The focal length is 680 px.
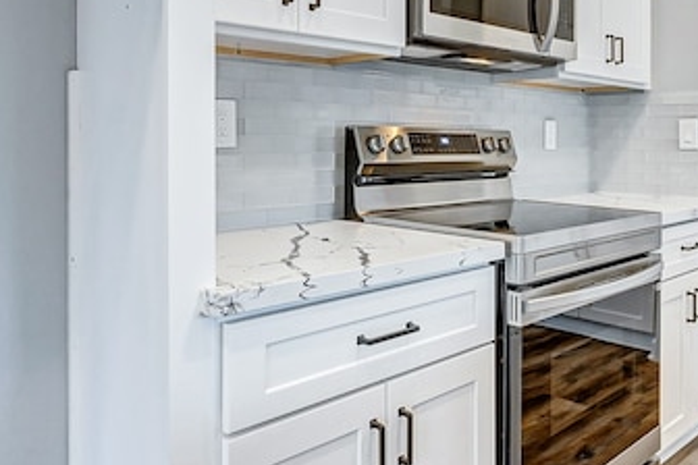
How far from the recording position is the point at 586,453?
6.04 ft

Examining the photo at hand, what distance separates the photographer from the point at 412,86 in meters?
2.21

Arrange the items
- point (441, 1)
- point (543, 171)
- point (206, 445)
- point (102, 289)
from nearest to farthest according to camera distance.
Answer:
point (206, 445) < point (102, 289) < point (441, 1) < point (543, 171)

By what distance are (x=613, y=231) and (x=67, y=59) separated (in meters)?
1.43

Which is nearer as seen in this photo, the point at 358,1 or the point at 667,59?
the point at 358,1

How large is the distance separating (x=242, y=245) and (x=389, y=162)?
62 cm

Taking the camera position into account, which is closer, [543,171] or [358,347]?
[358,347]

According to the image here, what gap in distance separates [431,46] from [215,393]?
3.60 feet

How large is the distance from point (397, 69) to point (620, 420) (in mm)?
1248

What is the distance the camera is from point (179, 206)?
1.16m

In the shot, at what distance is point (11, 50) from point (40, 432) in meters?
0.80

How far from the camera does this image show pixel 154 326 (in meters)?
1.21

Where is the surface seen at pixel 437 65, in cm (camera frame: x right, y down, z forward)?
(30, -57, 224)

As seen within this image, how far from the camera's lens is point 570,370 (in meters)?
1.76

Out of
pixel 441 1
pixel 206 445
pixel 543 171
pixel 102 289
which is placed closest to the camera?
pixel 206 445

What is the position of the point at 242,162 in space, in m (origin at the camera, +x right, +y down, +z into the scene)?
(-0.28, -0.19, 1.84)

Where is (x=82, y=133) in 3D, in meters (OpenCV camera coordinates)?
(-0.56, -0.22, 1.52)

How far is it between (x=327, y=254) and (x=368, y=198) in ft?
2.02

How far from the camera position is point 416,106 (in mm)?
2226

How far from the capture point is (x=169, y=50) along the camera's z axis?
1126 millimetres

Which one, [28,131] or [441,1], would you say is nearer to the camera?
[28,131]

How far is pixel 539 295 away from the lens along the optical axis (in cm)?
161

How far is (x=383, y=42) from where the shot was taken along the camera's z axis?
67.7 inches
